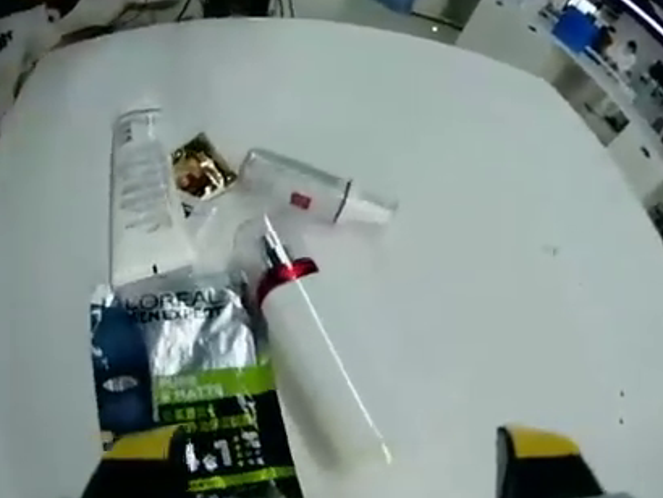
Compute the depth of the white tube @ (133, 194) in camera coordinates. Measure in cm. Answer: 20.4 centimeters.
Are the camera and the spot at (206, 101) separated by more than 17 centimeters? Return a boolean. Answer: True
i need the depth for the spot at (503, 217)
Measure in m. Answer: 0.334 meters.
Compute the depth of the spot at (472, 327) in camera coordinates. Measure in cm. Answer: 25.2 centimeters.
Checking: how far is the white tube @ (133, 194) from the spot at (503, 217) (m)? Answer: 0.346 meters.
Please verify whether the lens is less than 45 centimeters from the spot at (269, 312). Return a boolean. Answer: True
